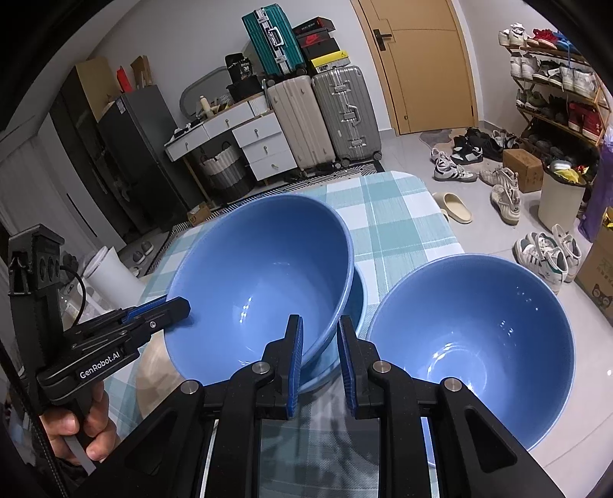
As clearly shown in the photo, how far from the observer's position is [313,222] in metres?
0.204

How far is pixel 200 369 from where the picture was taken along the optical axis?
0.502 feet

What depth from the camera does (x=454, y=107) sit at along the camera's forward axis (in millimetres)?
1748

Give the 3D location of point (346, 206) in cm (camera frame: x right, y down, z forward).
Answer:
(6.4, -12.1, 48.7)

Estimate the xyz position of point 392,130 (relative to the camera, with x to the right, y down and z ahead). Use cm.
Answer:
(79.3, -137.9, 206.8)

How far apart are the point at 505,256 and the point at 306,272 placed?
998 millimetres

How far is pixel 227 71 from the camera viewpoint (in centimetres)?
149.3

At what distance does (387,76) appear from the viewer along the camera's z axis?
164.0 centimetres

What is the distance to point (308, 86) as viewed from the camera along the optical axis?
136.2 cm

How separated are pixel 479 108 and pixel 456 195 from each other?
5.483 feet

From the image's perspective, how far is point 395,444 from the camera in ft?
0.150

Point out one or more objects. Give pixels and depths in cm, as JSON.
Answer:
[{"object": "free blue bowl", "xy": [471, 344], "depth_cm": 19.2}]

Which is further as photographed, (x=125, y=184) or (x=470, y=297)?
(x=125, y=184)

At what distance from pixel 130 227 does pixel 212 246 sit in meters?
3.231

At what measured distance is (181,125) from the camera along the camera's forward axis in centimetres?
192.3

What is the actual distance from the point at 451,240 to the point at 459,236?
77.4 cm

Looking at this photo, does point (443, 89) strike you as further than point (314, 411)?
Yes

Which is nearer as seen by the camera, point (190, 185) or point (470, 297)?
point (470, 297)
